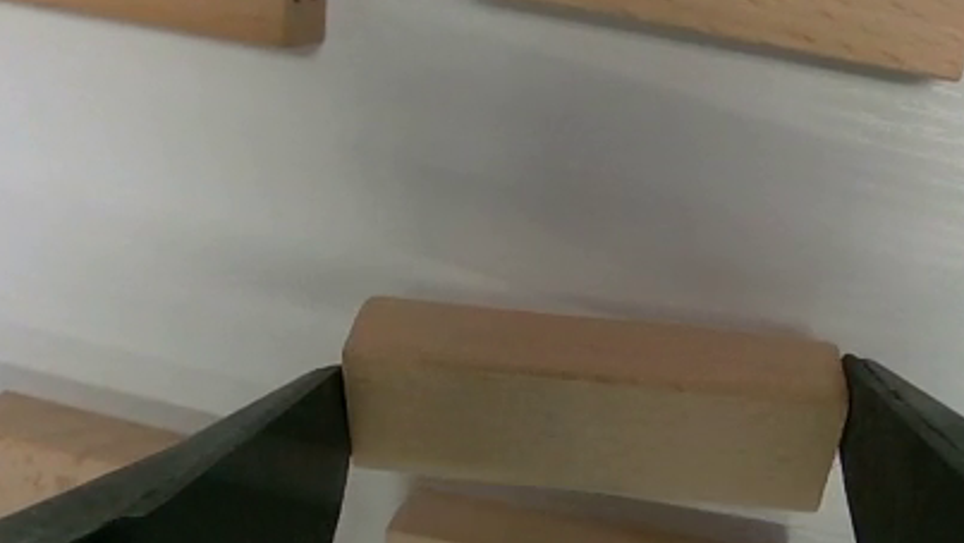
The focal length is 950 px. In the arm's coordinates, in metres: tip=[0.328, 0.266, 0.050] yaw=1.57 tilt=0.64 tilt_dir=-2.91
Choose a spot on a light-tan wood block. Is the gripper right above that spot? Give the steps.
Light-tan wood block: pixel (594, 395)
Spot straight below the gripper: (593, 384)
Offset right in the image ≈ 0.002 m
Offset up in the image ≈ 0.003 m
Image right, in the arm's axes = (cos(yaw), sin(yaw)) = (cos(1.57), sin(1.57)) = (0.001, 1.000)
Image up, in the arm's axes = (-sin(yaw), cos(yaw)) = (-1.000, 0.001)
Move = offset right * image right + offset up * image up = 0.002 * (0.001, 1.000) + 0.003 * (-1.000, 0.001) = (-0.003, 0.002) m
Goal = tip + move = (0.328, 0.266) + (-0.003, 0.002) = (0.325, 0.268) m
Distance to move = sqrt((-0.003)^2 + 0.002^2) = 0.004 m
Lined up (within 0.02 m)? 0.004 < 0.02, so yes
